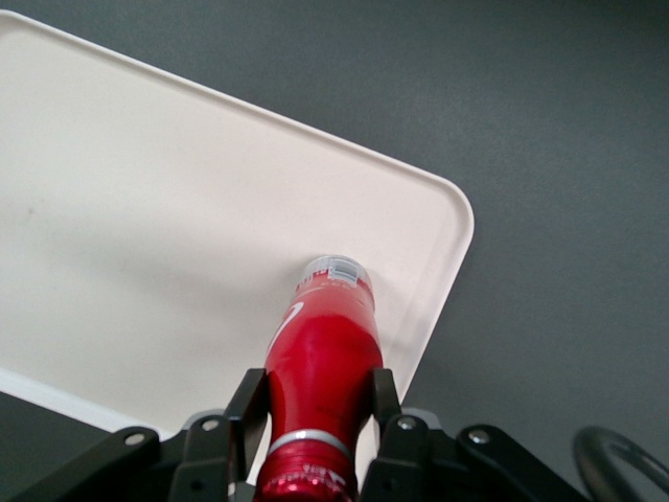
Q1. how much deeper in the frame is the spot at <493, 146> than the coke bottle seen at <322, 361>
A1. Approximately 13.0 centimeters

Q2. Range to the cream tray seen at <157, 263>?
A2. Approximately 29.7 centimeters

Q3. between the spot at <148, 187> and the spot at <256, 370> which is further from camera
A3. The spot at <148, 187>

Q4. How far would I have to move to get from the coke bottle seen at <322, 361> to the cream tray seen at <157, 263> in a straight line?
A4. Approximately 19.7 centimeters

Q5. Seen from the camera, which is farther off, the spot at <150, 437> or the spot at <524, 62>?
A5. The spot at <524, 62>

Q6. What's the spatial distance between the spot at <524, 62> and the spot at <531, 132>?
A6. Approximately 4.8 centimeters

